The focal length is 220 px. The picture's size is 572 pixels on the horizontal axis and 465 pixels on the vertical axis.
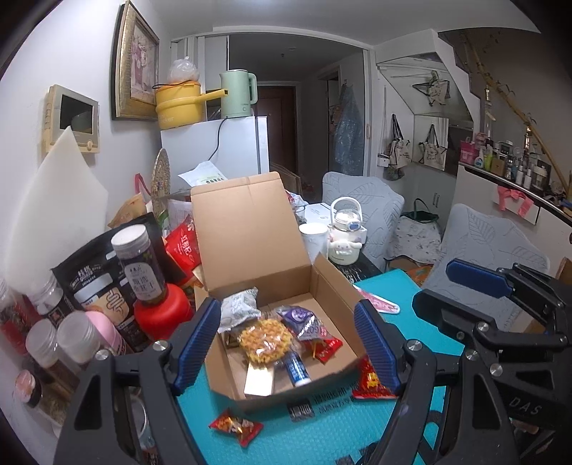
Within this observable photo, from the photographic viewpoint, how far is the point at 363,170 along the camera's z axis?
1.90m

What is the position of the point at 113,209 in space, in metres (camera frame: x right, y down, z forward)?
(-0.533, -0.101, 0.522)

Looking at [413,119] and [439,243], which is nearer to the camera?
[439,243]

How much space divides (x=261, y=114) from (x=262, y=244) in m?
3.65

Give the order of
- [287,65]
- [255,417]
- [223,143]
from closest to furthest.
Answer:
[255,417]
[223,143]
[287,65]

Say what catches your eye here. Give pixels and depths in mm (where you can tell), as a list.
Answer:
- yellow waffle packet [262,339]: 336 mm
- pink packet [375,304]
- red container [163,315]: 283 mm
- teal mat [321,440]
- dark bottle [137,264]: 251 mm
- open cardboard box [336,286]: 407 mm

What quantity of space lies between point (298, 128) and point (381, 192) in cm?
335.9

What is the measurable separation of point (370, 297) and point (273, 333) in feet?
0.86

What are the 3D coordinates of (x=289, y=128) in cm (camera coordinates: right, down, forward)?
(6.9, -202.7, 355.7)

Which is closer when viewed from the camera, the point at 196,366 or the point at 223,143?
the point at 196,366

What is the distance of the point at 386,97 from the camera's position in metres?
1.58

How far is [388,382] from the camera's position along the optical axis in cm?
6.2

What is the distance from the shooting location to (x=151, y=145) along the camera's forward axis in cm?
86.4

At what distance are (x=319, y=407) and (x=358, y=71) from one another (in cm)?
238.5

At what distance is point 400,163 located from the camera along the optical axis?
6.025 feet

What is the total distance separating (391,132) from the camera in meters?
1.76

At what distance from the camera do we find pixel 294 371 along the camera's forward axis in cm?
32.3

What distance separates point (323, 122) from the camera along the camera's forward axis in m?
2.87
